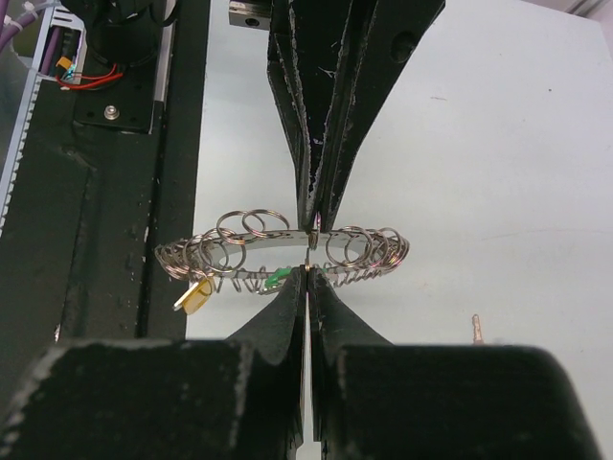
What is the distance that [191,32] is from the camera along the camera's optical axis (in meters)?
0.446

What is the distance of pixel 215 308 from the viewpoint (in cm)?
35.7

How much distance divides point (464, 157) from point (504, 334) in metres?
0.229

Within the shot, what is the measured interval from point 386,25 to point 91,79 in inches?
15.08

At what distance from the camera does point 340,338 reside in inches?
3.15

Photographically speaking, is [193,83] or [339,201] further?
[193,83]

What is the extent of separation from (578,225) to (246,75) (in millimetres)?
487

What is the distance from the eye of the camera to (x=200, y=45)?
0.443 meters

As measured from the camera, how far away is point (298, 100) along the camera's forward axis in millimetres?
136

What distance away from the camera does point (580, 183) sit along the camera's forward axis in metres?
0.542

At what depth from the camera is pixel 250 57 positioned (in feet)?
1.494

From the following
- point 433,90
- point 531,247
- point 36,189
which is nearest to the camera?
point 36,189

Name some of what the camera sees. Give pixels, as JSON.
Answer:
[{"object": "keyring", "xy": [279, 251]}]

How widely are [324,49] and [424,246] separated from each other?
35.5 centimetres

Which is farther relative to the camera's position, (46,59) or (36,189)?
(46,59)

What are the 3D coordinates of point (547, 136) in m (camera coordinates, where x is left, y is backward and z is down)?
(-0.354, -0.555, -0.143)

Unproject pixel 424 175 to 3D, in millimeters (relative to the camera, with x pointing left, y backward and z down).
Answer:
(-143, -471, -71)

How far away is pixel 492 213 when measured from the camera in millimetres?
482
